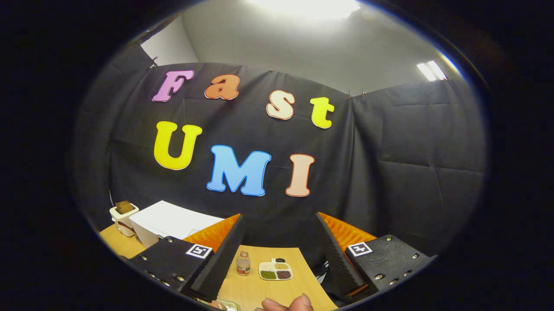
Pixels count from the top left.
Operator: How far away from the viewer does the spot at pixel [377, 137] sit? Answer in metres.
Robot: 0.655 metres
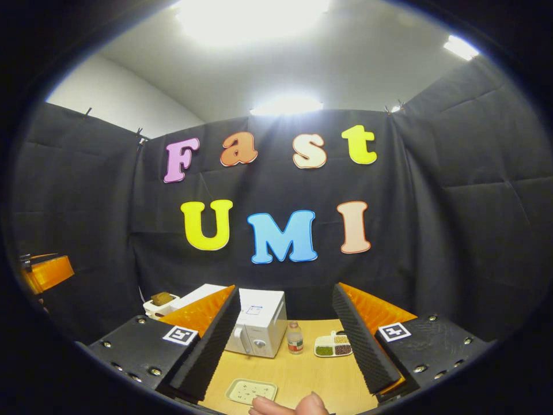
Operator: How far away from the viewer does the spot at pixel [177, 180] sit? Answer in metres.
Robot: 0.976 metres
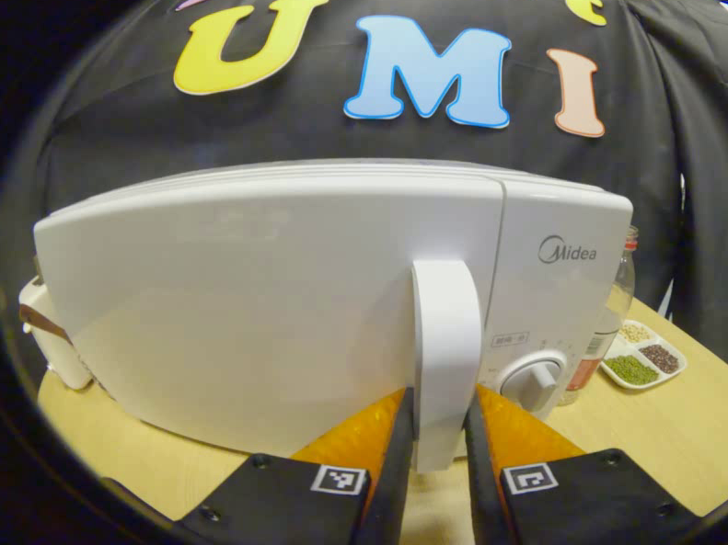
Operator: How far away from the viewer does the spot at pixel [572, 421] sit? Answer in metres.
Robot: 0.215 metres
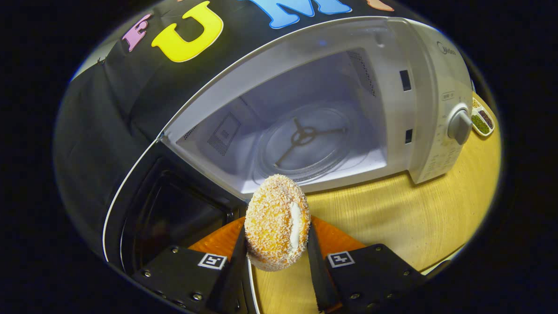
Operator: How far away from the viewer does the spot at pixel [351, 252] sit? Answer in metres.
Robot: 0.066 metres
